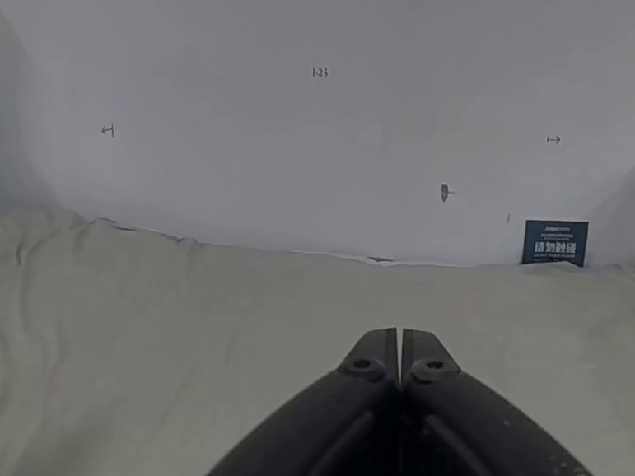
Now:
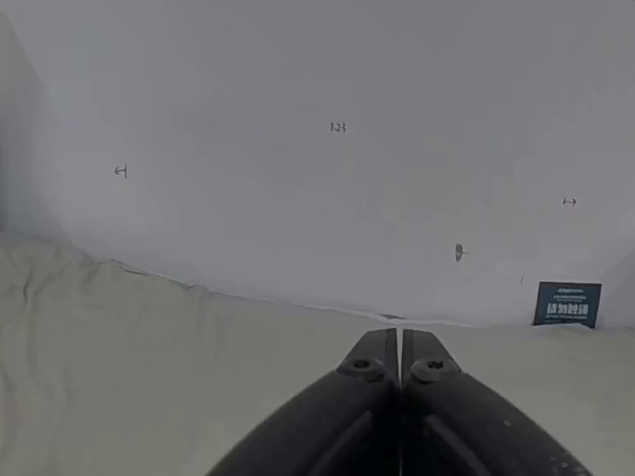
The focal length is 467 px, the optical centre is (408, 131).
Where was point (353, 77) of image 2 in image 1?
[333, 23]
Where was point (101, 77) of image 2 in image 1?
[84, 39]
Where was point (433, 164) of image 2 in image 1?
[416, 105]
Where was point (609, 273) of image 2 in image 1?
[596, 212]
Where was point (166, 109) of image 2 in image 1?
[150, 66]
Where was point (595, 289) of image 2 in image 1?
[581, 227]
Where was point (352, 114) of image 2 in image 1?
[334, 59]
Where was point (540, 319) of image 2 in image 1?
[528, 257]
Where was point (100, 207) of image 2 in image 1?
[89, 168]
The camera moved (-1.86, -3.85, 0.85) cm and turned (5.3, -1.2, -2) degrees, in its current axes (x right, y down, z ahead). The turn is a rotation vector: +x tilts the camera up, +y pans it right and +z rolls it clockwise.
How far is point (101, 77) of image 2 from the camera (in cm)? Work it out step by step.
Same point in image 1: (84, 39)
Lens distortion: too large to triangulate
Estimated depth ≈ 120.4 cm
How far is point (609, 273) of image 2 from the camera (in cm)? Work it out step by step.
Same point in image 1: (596, 212)
Lens distortion: too large to triangulate
Estimated depth ≈ 114.5 cm
